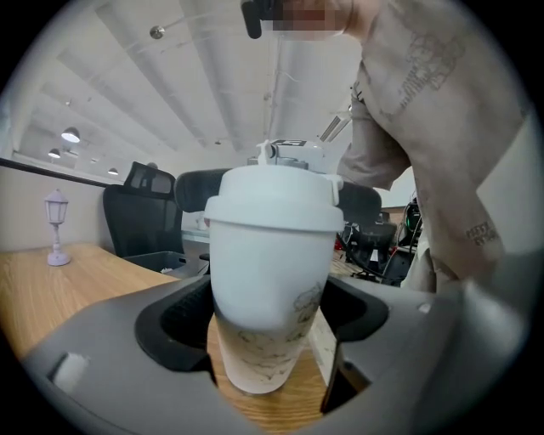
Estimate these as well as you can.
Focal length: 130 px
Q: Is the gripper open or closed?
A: The gripper is open, with its jaws apart on either side of the cup.
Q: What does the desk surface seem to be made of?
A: Light-coloured wood
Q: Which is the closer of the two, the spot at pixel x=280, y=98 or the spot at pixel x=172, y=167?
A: spot at pixel x=280, y=98
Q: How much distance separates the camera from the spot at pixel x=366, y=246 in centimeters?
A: 159
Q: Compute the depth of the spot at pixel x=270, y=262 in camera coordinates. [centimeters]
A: 7
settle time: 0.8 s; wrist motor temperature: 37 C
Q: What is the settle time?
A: The settle time is 0.8 s.
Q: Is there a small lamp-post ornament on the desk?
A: Yes, a small lamp-post ornament stands on the left side of the desk.
